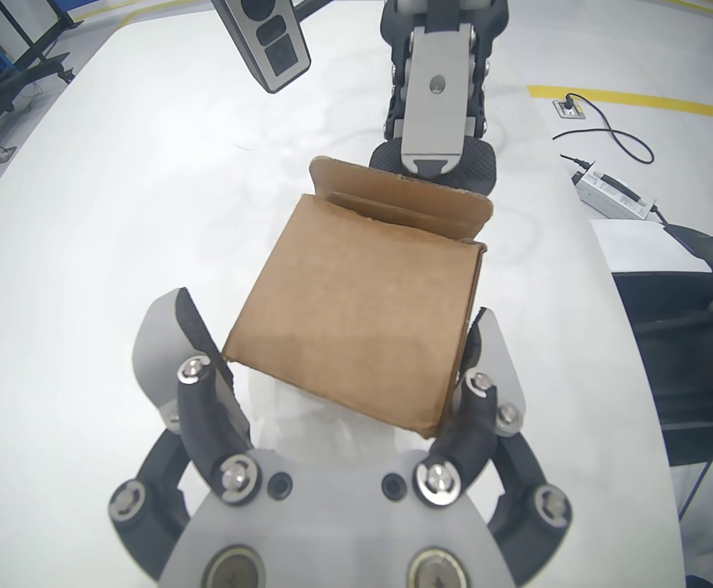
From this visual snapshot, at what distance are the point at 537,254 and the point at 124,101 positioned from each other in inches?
18.62

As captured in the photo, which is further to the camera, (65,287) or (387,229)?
(65,287)

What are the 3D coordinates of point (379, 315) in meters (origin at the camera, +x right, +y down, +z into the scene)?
(0.014, 0.006, 0.101)

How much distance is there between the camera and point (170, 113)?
0.927 feet

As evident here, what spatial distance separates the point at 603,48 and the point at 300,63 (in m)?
2.35

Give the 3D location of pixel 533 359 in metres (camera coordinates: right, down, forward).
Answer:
(0.126, 0.039, 0.169)

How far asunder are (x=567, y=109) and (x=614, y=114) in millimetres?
233

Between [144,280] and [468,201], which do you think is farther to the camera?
[144,280]

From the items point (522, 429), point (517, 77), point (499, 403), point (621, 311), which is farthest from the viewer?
point (517, 77)

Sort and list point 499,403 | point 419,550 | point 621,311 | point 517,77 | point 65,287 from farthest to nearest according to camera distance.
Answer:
point 517,77, point 65,287, point 621,311, point 499,403, point 419,550

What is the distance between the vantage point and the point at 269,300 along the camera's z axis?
10.6cm

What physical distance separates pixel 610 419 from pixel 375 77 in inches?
14.89

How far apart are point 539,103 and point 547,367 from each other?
1.55 m

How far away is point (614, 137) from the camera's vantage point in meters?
1.03

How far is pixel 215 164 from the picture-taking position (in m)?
0.25

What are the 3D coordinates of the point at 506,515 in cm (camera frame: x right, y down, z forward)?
(4.3, 5.5, 6.4)

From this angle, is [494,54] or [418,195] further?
[494,54]

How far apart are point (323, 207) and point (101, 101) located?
0.40 metres

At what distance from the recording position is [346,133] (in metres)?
0.26

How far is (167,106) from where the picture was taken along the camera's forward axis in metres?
0.29

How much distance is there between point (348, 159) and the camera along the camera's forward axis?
0.24m

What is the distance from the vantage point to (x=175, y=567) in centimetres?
4.4

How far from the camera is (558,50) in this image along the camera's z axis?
1316 millimetres
